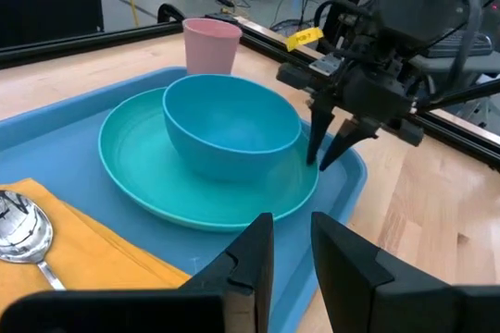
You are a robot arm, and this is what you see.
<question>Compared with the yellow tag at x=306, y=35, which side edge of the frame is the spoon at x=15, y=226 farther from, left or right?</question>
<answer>right</answer>
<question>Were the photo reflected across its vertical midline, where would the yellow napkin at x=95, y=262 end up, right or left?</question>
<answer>right</answer>
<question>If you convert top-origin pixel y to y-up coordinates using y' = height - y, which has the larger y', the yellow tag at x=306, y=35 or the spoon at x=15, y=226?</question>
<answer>the yellow tag</answer>
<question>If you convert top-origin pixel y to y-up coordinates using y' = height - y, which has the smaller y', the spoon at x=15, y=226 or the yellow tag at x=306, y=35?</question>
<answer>the spoon</answer>
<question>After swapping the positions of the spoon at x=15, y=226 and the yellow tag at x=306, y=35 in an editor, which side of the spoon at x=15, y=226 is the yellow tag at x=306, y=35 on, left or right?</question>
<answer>left</answer>
